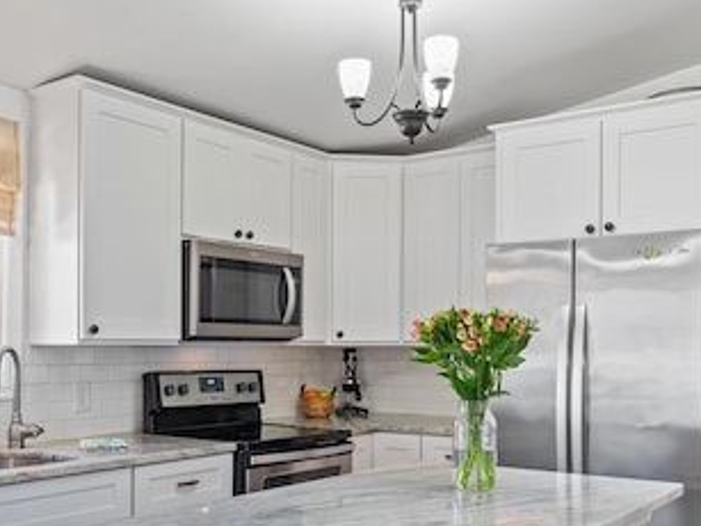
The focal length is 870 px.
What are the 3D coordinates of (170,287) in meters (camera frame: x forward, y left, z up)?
(3.71, 0.78, -0.11)

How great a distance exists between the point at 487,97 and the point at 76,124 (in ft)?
6.63

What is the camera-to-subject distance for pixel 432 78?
255 cm

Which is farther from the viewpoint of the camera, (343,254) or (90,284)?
(343,254)

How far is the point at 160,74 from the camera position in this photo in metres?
3.65

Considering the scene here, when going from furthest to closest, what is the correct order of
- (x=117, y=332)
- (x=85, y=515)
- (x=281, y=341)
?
(x=281, y=341) → (x=117, y=332) → (x=85, y=515)

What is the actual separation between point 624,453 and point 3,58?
290 centimetres

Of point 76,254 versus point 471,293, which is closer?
point 76,254

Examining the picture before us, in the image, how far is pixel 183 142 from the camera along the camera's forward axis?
384 cm

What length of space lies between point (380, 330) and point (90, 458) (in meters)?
2.10

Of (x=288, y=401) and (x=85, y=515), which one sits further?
(x=288, y=401)

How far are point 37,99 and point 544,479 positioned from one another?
2.49 metres

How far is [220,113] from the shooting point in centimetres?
419

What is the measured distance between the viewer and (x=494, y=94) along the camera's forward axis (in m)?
4.38

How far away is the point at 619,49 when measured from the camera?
400 cm

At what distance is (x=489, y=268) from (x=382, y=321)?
93cm

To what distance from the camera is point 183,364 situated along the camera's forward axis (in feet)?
13.6

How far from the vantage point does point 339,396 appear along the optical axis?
5.17m

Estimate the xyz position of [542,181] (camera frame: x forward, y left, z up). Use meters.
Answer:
(3.98, -0.85, 0.35)

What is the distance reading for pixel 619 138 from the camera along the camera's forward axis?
12.5 ft

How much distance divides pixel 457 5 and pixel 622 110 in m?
0.89

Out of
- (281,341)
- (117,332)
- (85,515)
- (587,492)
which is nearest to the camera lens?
(587,492)

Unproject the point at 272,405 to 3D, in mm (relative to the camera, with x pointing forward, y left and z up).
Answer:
(4749, 435, -799)
